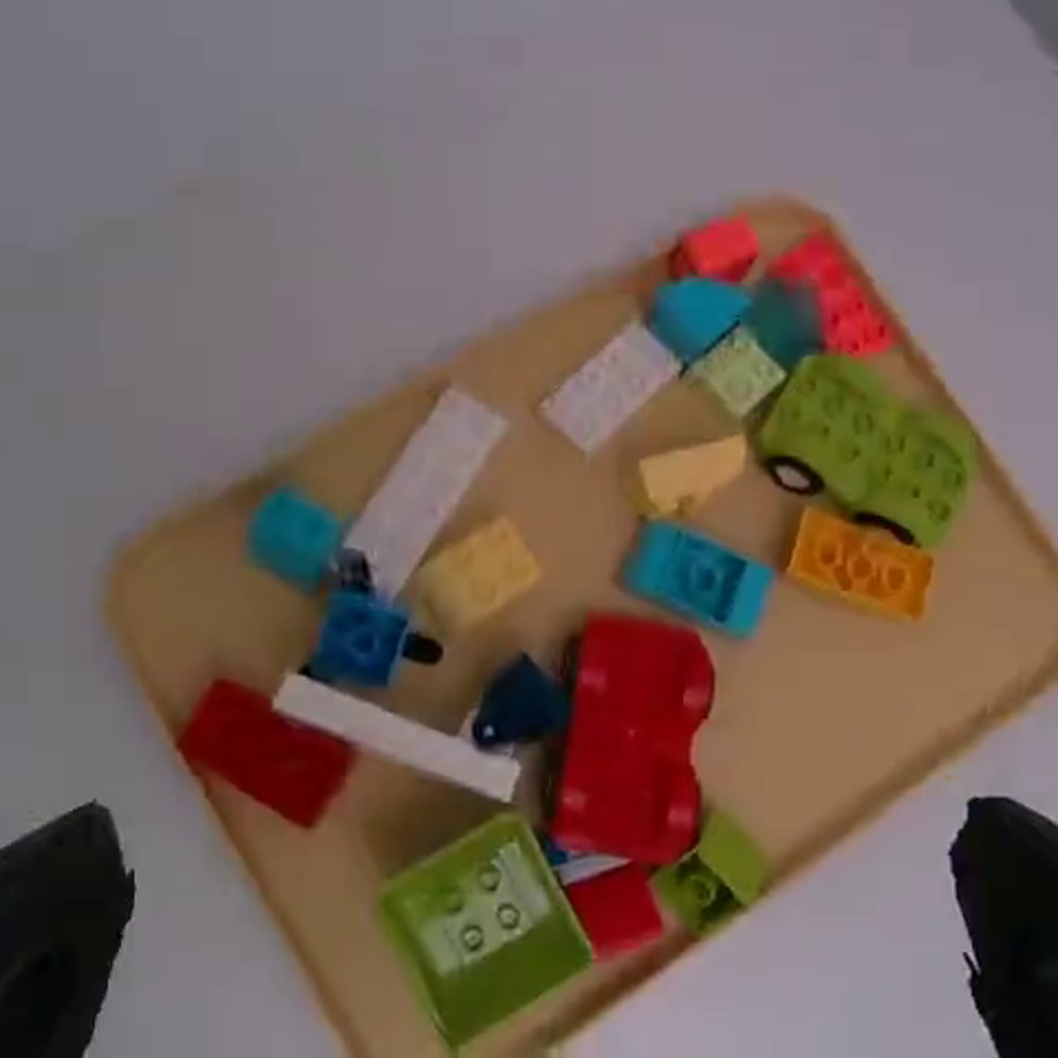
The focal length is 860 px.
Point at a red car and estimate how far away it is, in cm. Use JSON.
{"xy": [633, 739], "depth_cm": 34.8}
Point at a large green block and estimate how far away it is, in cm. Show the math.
Pixel: (483, 924)
Edge pixels: (443, 846), (524, 1005)
Apparent size = √((524 − 443)² + (1005 − 846)²) = 178 px
Actual size ≈ 6.8 cm
Distance from the camera = focal length × actual size / apparent size = 860 × 6.8 / 178 = 32.9 cm
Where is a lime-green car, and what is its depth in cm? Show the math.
Pixel: (867, 450)
Edge pixels: (773, 396), (960, 504)
Apparent size = √((960 − 773)² + (504 − 396)²) = 216 px
Actual size ≈ 9.8 cm
Distance from the camera = focal length × actual size / apparent size = 860 × 9.8 / 216 = 39.0 cm
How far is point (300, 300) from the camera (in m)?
0.400
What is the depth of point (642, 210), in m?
0.425
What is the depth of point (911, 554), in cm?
38.0
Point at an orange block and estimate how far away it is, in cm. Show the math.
Pixel: (858, 567)
Edge pixels: (793, 540), (929, 592)
Apparent size = √((929 − 793)² + (592 − 540)²) = 146 px
Actual size ≈ 6.5 cm
Distance from the camera = focal length × actual size / apparent size = 860 × 6.5 / 146 = 38.3 cm
